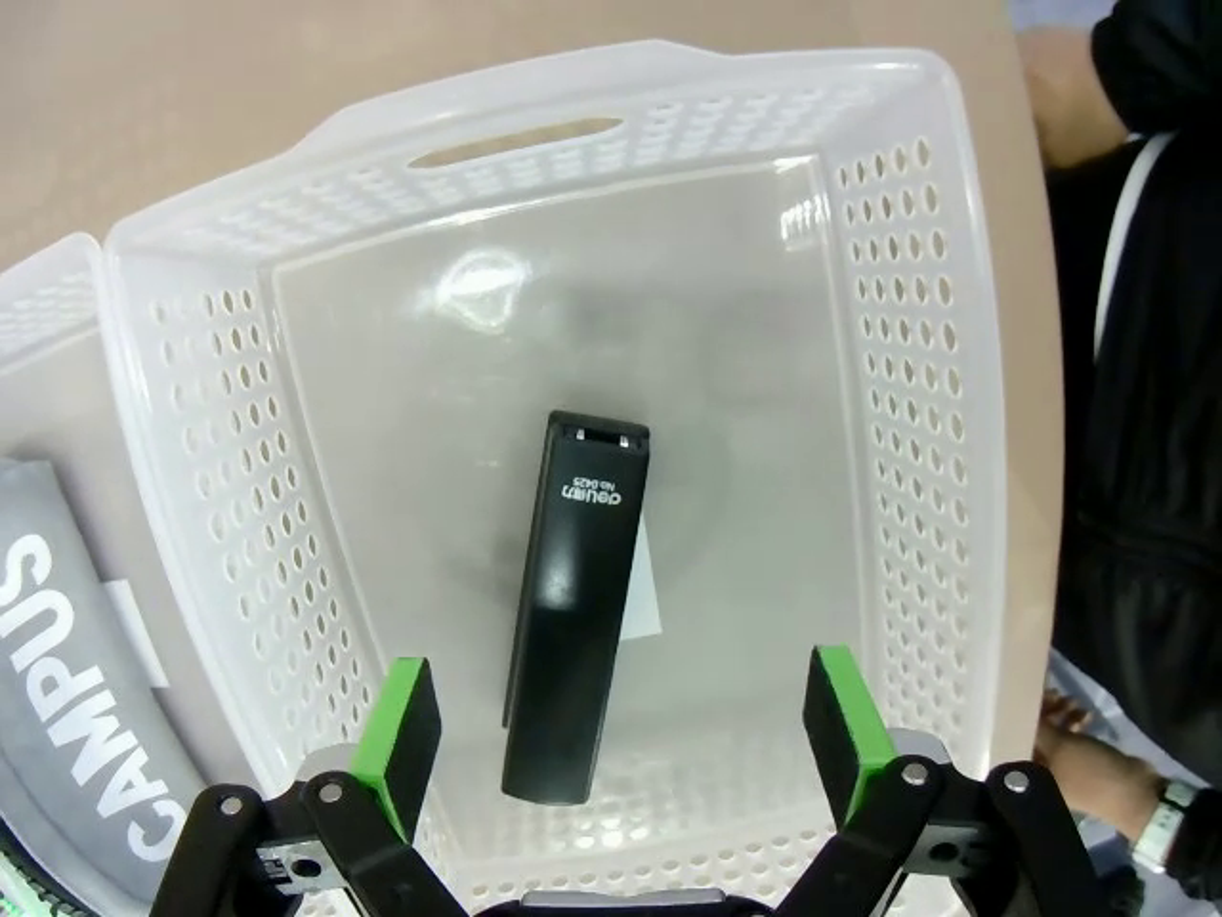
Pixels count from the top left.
Query: What width must the gripper clear to close on the stapler? Give it in centimetres.
Result: 2.9 cm
Query: I want to know how far the stapler is from the camera. Give it in centimetres.
Result: 19.6 cm
